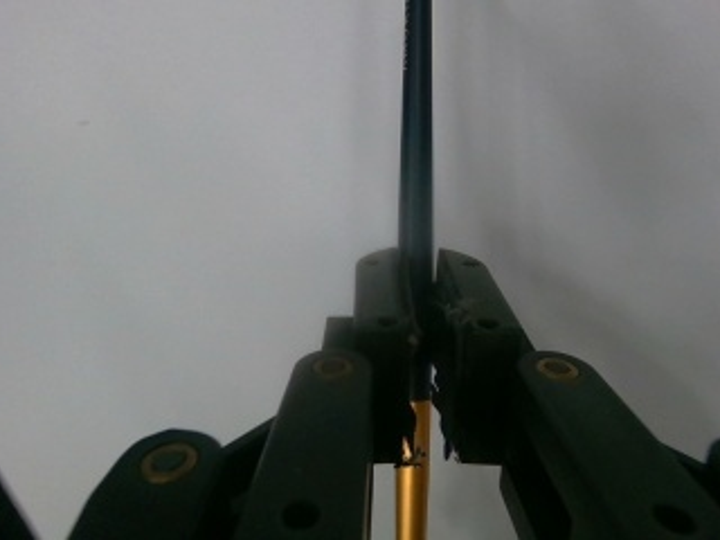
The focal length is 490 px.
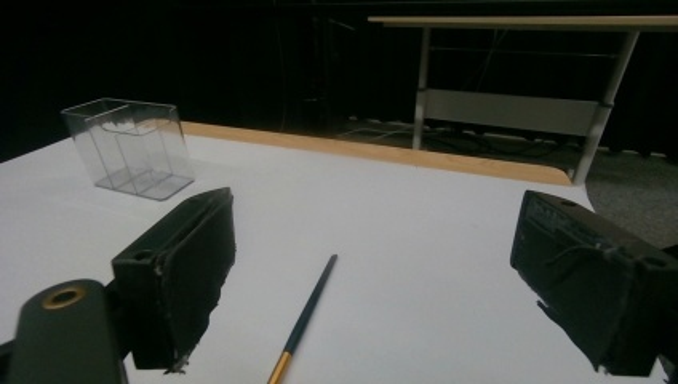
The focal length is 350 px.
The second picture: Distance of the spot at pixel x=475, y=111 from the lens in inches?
Approximately 64.3 inches.
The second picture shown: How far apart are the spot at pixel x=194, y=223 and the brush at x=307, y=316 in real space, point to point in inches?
Approximately 8.1 inches.
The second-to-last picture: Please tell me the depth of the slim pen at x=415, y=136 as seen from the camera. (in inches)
Approximately 3.5 inches.
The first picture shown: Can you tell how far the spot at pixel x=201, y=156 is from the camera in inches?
Approximately 6.3 inches.
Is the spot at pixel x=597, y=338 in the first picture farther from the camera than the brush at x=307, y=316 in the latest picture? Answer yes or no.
No.
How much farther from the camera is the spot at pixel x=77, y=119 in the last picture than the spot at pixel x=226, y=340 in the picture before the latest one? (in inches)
9.4 inches.
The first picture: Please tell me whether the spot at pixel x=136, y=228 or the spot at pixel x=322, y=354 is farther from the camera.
The spot at pixel x=136, y=228.
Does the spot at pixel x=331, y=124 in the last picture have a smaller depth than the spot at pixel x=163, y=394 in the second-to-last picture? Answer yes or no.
No.
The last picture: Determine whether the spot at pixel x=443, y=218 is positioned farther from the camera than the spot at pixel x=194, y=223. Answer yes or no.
Yes.
